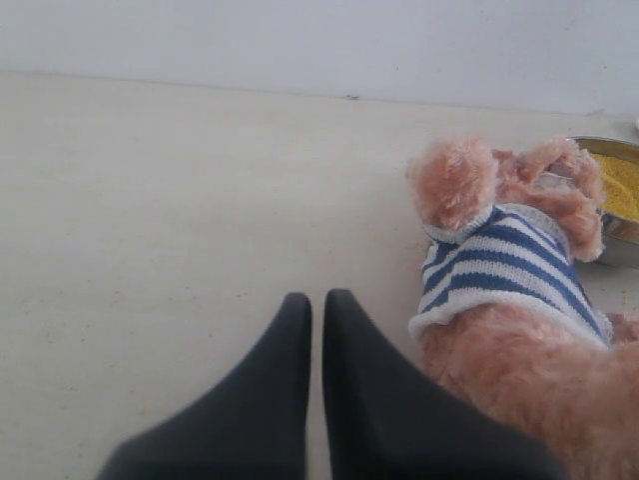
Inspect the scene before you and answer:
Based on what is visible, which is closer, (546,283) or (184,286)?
(546,283)

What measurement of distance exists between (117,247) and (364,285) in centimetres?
19.8

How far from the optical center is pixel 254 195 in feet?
1.523

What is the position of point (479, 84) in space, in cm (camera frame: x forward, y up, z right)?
(64.8, 17.4, 21.2)

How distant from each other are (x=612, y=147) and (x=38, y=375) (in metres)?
0.496

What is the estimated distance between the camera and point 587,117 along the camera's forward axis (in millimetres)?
666

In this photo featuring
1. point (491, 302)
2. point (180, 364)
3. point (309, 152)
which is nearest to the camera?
point (491, 302)

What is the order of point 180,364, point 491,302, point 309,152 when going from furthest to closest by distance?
point 309,152 > point 180,364 > point 491,302

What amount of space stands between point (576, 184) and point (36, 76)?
646 millimetres

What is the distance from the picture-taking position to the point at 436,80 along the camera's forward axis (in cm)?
64.4

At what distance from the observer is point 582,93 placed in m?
0.654

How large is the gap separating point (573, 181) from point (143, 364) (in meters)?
0.307

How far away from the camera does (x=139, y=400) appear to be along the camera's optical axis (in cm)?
28.9

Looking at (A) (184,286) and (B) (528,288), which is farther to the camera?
(A) (184,286)

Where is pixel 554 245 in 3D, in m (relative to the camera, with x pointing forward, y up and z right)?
(0.264, -0.015, 0.126)

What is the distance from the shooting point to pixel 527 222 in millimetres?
268

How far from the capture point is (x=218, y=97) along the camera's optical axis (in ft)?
2.088

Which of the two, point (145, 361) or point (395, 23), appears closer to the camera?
point (145, 361)

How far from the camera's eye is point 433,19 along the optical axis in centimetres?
59.4

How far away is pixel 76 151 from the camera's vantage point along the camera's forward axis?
1.656 feet

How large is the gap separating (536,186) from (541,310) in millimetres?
142

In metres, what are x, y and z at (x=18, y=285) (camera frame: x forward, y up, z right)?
(0.353, -0.048, -0.213)

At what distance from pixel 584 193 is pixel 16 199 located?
0.455m
